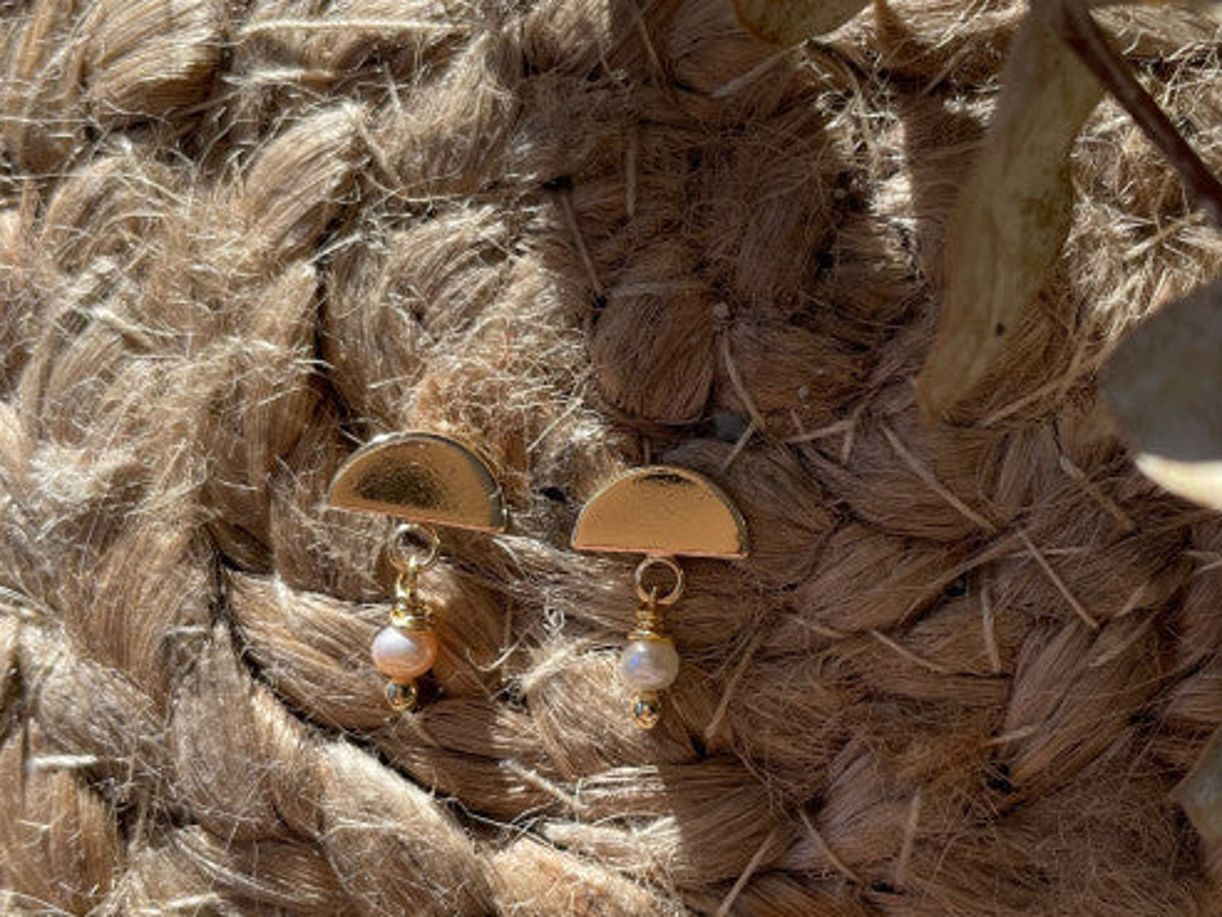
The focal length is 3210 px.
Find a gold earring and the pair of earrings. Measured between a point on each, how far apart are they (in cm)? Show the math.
Gold earring: pixel (413, 542), depth: about 29.0 cm
Pair of earrings: pixel (478, 505), depth: about 28.3 cm
Difference across the image: about 0.7 cm
Depth difference = 29.0 - 28.3 = 0.7 cm
Total distance = sqrt(difference across the image^2 + depth difference^2) = sqrt(0.7^2 + 0.7^2) = 1.0 cm
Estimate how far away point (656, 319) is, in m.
0.284
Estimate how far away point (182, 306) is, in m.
0.298
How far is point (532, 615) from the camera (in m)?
0.291
